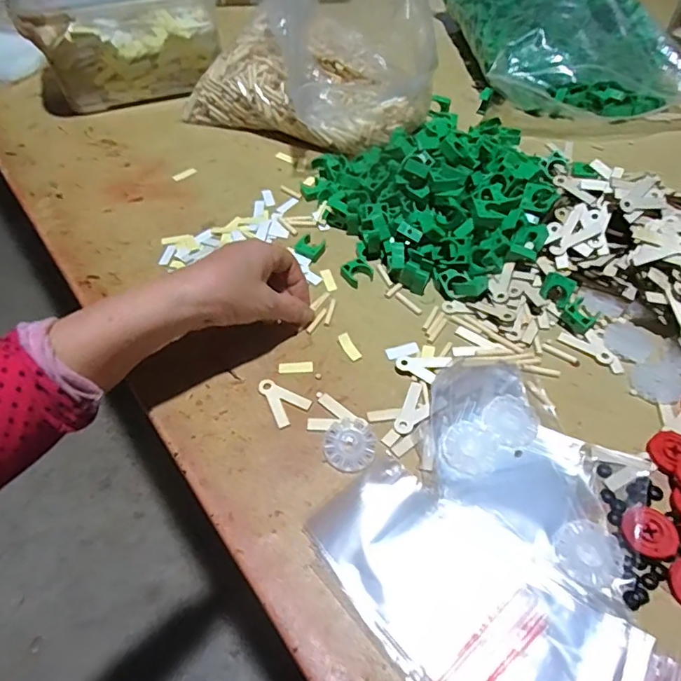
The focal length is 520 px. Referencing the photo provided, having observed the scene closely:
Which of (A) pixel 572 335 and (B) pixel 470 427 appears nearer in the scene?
(B) pixel 470 427

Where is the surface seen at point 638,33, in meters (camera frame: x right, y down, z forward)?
(0.367, -0.377, 0.640)

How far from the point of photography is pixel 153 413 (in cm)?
40.0

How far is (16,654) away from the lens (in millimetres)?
905

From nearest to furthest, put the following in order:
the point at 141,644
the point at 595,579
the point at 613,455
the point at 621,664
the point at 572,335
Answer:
the point at 621,664 → the point at 595,579 → the point at 613,455 → the point at 572,335 → the point at 141,644

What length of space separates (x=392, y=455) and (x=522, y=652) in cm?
14.1

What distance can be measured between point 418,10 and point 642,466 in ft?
1.644

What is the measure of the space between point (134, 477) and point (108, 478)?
51 millimetres

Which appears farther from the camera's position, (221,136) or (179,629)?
(179,629)

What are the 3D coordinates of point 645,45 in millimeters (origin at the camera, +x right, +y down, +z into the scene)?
(369, -357, 629)

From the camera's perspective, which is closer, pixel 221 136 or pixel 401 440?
pixel 401 440

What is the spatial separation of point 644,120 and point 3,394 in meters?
0.716

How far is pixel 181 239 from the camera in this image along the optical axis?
0.520 m

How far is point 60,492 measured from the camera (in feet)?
3.453

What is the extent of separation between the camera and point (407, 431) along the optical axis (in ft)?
1.278

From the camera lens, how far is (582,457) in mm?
375

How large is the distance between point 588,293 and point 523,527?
22.9 cm

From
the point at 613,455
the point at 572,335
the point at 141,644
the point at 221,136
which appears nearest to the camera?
the point at 613,455

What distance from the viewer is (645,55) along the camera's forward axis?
24.70 inches

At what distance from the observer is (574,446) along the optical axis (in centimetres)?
38.0

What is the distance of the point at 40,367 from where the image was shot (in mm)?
310

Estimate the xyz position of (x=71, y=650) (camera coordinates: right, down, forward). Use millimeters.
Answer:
(-472, 543, 911)

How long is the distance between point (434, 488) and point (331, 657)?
123mm
